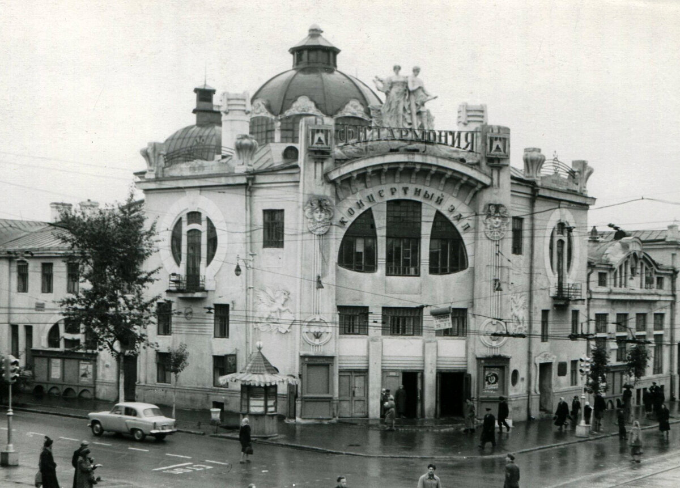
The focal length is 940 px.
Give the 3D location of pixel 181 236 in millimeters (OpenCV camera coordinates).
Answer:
(-8169, -380, 48531)

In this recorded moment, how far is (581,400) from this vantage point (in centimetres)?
4512

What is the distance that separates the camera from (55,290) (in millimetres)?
53688

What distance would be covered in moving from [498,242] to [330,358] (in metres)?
10.0

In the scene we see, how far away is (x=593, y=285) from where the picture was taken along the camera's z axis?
55344 mm

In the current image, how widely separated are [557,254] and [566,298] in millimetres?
2416

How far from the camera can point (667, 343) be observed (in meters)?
58.5

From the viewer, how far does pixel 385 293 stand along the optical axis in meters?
45.7

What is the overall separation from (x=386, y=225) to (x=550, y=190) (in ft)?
33.1

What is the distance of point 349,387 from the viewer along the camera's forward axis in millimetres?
44906

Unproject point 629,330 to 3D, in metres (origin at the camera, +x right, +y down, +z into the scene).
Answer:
(17.88, 5.31, 58.03)

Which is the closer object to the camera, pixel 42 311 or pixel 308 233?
pixel 308 233

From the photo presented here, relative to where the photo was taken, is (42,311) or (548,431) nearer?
(548,431)

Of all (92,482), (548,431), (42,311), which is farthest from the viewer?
(42,311)

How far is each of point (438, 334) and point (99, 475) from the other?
2123 cm

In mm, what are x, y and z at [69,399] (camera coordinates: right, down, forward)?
(-14715, 8462, 51281)

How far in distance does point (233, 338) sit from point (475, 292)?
1216cm

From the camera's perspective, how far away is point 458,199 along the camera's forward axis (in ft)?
152

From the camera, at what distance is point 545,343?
1965 inches

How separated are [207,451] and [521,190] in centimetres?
2226

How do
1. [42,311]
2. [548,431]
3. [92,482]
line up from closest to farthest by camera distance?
1. [92,482]
2. [548,431]
3. [42,311]

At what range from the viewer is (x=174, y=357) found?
44281 mm

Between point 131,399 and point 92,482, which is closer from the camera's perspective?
point 92,482
